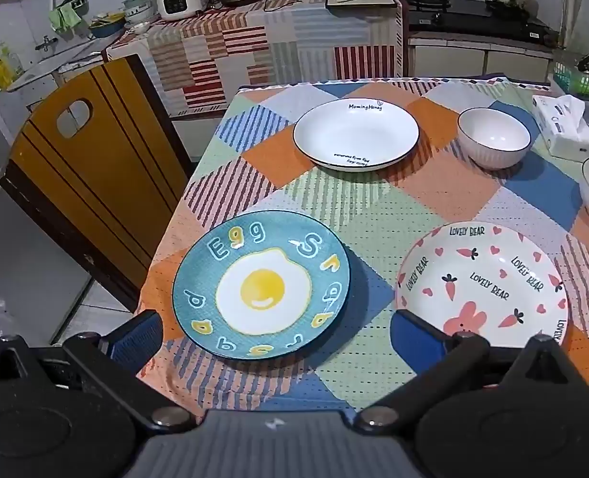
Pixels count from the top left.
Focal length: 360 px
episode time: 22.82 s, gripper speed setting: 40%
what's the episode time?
22.82 s
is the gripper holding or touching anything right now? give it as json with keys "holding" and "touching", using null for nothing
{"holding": null, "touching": null}
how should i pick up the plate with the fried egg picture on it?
grip it gently by the rim and keep it level
How far is the blue egg plate at 262,286 from where the picture was taken?
Depth: 40.5 cm.
Give an estimate of the distance between the spot at pixel 453,142 and the blue egg plate at 262,286.
They're about 39.3 cm apart.
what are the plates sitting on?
a table with a colorful patchwork-print tablecloth
